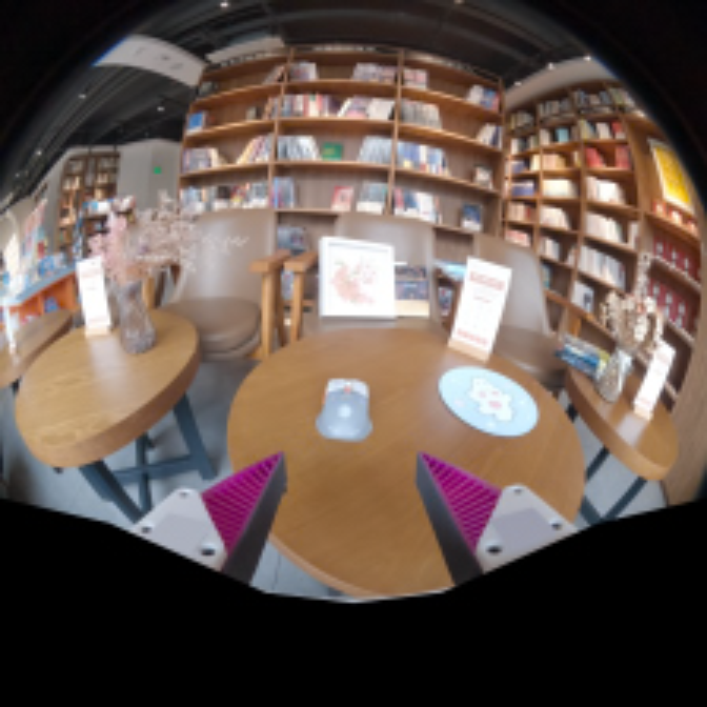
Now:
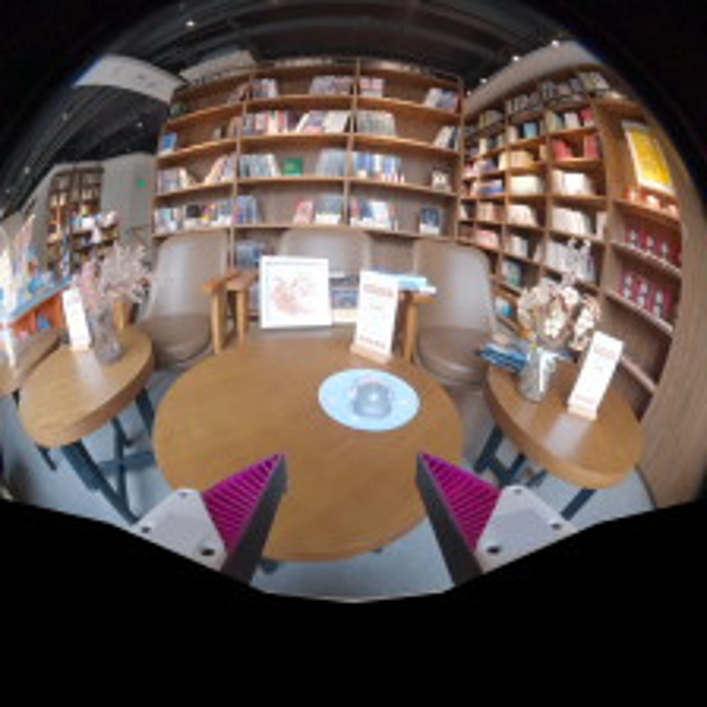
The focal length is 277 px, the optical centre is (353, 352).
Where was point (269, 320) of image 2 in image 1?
[331, 308]
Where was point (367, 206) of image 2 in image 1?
[412, 197]
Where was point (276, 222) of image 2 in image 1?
[314, 208]
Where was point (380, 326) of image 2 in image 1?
[484, 320]
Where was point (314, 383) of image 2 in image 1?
[428, 382]
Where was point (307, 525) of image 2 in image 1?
hidden
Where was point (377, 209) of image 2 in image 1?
[421, 201]
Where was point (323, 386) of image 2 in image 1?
[442, 386]
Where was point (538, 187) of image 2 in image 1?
[571, 192]
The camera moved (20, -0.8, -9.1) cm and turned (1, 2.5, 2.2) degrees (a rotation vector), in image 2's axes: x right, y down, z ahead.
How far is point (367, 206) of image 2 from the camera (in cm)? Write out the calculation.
Same point in image 1: (412, 197)
Lens distortion: too large to triangulate
Depth ≈ 185.1 cm
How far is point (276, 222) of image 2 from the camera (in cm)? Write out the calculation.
Same point in image 1: (314, 208)
Lens distortion: too large to triangulate
Depth ≈ 207.9 cm
